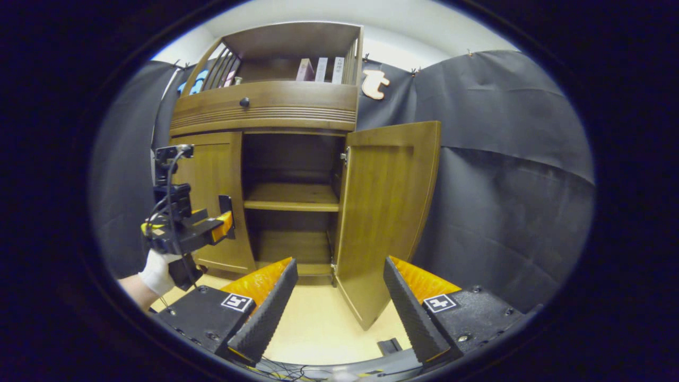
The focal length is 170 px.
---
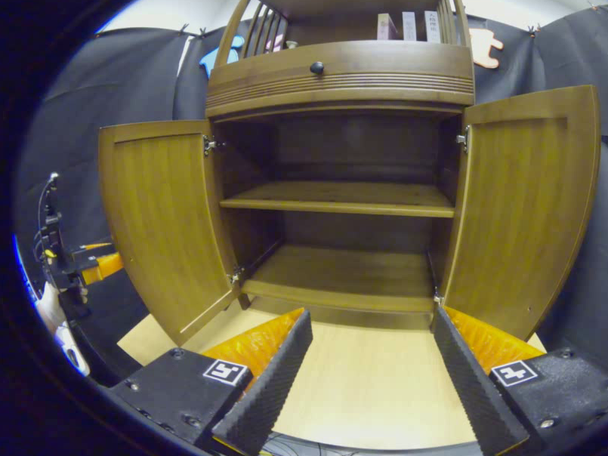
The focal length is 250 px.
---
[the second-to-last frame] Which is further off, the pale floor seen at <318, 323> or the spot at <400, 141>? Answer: the pale floor seen at <318, 323>
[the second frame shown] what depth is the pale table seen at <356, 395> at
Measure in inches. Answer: 15.8 inches
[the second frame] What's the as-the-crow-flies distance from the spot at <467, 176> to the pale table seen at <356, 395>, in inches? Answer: 22.2 inches
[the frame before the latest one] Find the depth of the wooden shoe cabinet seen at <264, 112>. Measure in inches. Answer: 14.4 inches
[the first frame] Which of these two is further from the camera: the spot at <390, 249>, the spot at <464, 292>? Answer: the spot at <390, 249>
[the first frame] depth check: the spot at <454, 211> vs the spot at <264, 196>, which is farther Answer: the spot at <454, 211>
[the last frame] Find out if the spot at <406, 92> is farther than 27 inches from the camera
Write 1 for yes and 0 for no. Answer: 0
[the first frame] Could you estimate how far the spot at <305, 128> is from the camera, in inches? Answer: 15.9 inches
